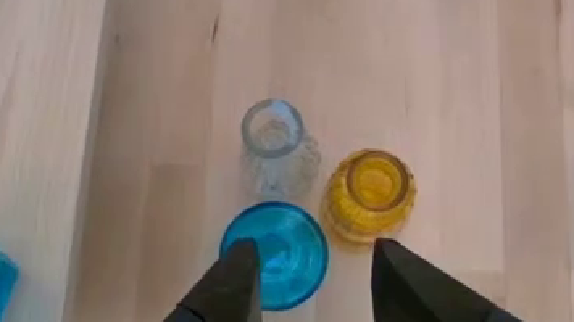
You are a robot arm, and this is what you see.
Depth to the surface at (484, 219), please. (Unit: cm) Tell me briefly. Maybe 41.1 cm.
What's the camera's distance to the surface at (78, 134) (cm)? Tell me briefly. Looks like 29.3 cm.
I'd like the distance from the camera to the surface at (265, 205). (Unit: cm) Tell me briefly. I'd say 34.5 cm.
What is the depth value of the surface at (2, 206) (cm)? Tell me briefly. Estimated at 28.5 cm.
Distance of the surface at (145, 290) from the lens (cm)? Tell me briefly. 41.2 cm.
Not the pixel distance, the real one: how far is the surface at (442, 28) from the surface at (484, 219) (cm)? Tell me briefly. Best guess: 16.5 cm.
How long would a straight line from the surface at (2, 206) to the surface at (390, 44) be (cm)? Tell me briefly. ~32.4 cm
